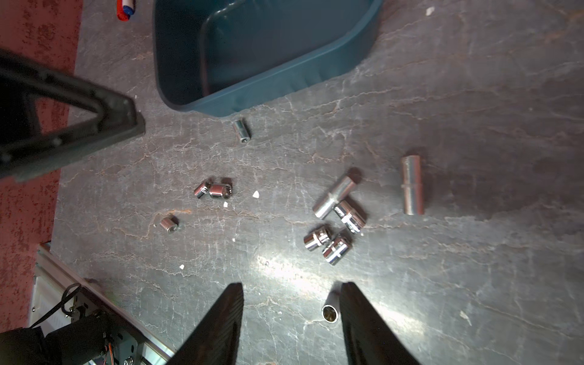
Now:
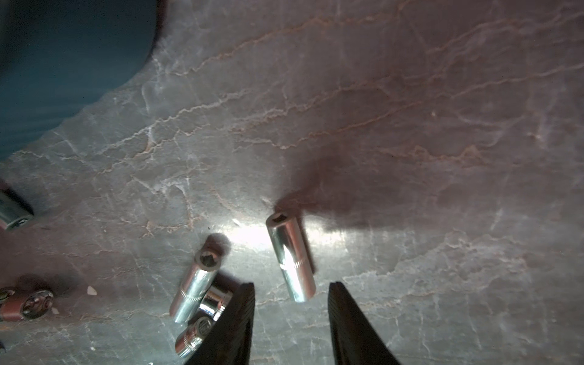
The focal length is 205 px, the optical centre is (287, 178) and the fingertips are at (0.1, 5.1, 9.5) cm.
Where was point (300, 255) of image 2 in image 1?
[419, 181]
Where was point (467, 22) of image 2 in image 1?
[556, 61]
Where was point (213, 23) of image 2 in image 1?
[395, 54]
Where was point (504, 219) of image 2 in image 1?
out of view
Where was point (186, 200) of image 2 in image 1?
[345, 143]
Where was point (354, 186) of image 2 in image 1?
[465, 148]
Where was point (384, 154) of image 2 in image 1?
[490, 130]
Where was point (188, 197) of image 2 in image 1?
[346, 141]
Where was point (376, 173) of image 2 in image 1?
[483, 142]
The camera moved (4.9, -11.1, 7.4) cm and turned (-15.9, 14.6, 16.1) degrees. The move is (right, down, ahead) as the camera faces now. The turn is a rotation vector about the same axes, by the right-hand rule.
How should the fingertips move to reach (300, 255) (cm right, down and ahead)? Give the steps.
Same point in image 1: (419, 181)
Lens distortion: small
Without the rotation = (419, 181) rotated by (15.9, -14.6, -16.1) degrees = (348, 98)
Parallax in y = 98 − 255 = -157 px
Pixels from centre = 98 − 178 = -80 px
Depth = (focal length × move down − pixels from centre × move ahead) / parallax = (205 × (-11.1) − (-80) × 7.4) / (-157) = (-2275.5 − (-592)) / (-157) = -1683.5 / (-157) = 10.7 cm
Right of the camera ≈ 0.7 cm
Down from the camera ≈ 3.8 cm
From the fingertips = (right, down, depth) − fingertips = (0.7, 3.8, 10.7) − (0.1, 5.1, 9.5) = (0.6, -1.3, 1.2) cm
Between the fingers? no
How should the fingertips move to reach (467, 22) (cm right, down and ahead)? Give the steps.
Same point in image 1: (556, 61)
Lens distortion: small, but non-square pixels can throw off triangulation
Depth ≈ 8.6 cm
Right of the camera ≈ 7.5 cm
Down from the camera ≈ -6.1 cm
From the fingertips = (right, down, depth) − fingertips = (7.5, -6.1, 8.6) − (0.1, 5.1, 9.5) = (7.4, -11.2, -0.9) cm
Between the fingers? no
